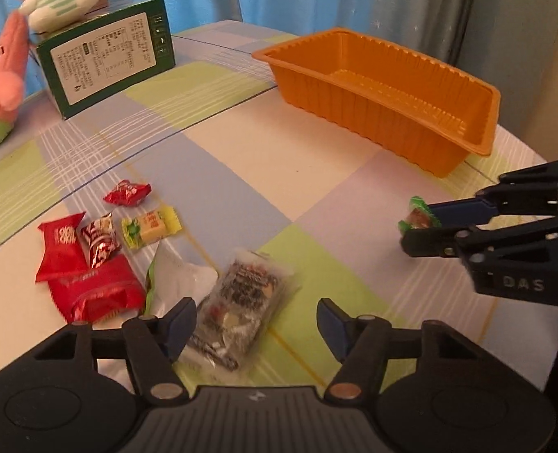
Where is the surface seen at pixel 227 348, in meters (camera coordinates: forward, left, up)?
(0.157, 0.027, -0.067)

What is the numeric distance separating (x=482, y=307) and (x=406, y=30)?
1.10 metres

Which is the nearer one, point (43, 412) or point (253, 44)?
point (43, 412)

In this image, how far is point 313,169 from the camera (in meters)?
0.28

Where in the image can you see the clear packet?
(242, 298)

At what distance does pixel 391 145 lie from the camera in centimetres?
29.3

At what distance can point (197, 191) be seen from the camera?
0.26 m

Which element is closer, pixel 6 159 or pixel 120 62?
pixel 6 159

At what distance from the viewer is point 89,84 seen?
338 millimetres

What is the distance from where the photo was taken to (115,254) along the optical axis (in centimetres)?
20.4

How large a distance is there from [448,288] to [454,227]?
0.07m

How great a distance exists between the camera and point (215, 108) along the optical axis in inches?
13.53

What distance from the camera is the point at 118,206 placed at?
0.794ft

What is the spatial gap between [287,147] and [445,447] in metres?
0.29

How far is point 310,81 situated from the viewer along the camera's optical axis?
0.959ft

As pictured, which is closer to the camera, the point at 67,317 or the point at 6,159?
the point at 67,317

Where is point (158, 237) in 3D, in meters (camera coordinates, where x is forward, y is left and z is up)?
(0.220, 0.091, -0.008)

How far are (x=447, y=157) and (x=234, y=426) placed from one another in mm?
278
